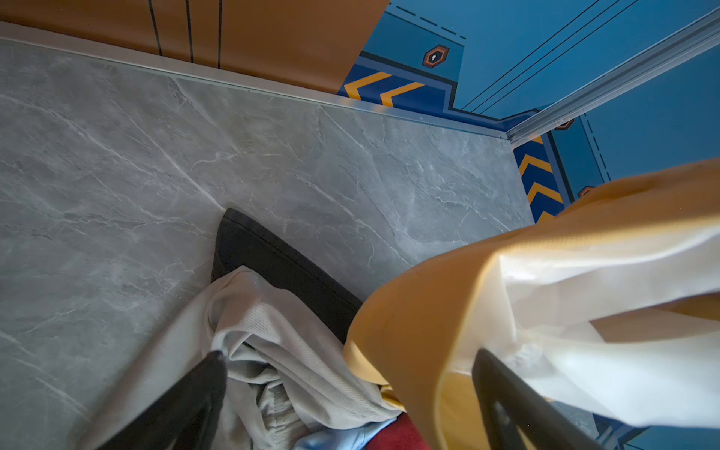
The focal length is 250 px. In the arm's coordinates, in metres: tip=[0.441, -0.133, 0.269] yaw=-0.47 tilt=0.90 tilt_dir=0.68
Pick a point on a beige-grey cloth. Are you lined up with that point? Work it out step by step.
Beige-grey cloth: at (293, 392)
Going straight down, the gripper lands at: (254, 330)
Gap right in the picture ≈ 0.034 m
Gap up in the picture ≈ -0.052 m
Picture right, in the arm's axes = (cos(yaw), sin(yaw)) = (cos(-0.47), sin(-0.47)) = (0.892, -0.453)
Picture up, in the arm's axes = (-sin(yaw), cos(yaw)) = (0.453, 0.892)
Move = gap right · picture right + gap up · picture up = 0.034 · (0.892, -0.453) + (-0.052) · (0.453, 0.892) = (0.007, -0.062) m
Goal = tip + move = (0.441, -0.133) + (0.007, -0.062) = (0.448, -0.195) m
Length of the move = √(0.007² + (-0.062)²) = 0.062 m
Lined up (within 0.02 m)? 0.062 ≥ 0.02, so no
